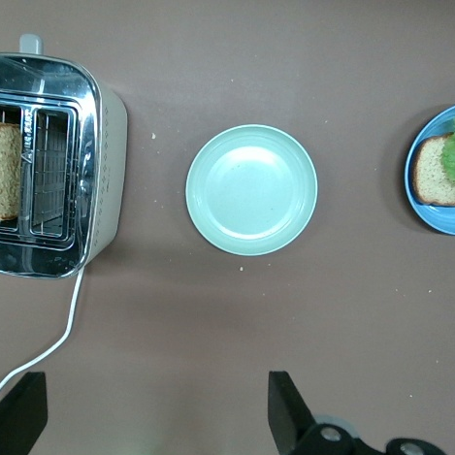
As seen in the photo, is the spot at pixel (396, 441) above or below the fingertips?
below

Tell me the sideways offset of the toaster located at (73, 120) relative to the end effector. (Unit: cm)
10.8 left

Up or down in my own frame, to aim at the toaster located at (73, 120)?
up

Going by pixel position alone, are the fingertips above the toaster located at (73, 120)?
no

